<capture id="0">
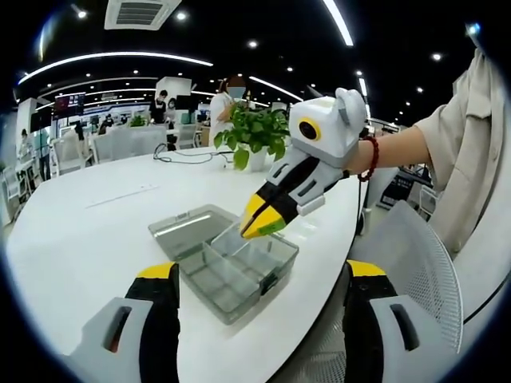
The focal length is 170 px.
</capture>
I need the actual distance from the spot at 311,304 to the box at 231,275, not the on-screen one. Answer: 12.7cm
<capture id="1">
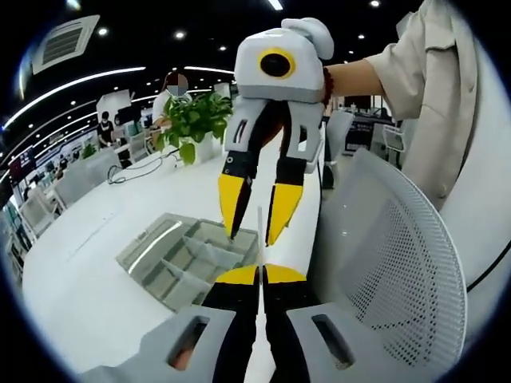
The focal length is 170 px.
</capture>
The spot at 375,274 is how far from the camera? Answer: 13.2cm
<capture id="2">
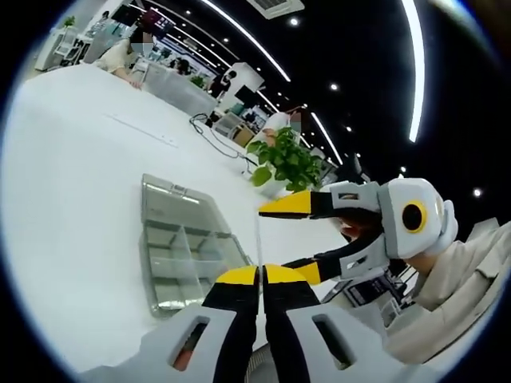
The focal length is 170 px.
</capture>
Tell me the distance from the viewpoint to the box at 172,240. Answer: 21.7cm
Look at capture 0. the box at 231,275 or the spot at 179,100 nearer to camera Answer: The box at 231,275
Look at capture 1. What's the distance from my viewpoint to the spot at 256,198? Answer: 41.5cm
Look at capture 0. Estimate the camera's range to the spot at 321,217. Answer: 45.3cm
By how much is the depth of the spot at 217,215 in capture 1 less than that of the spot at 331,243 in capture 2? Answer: 59.8cm
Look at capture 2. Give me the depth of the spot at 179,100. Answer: 93.3cm
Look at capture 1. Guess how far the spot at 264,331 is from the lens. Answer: 15.2cm
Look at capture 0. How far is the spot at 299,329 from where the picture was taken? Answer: 16.1cm
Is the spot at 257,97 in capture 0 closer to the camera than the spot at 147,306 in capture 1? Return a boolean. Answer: False
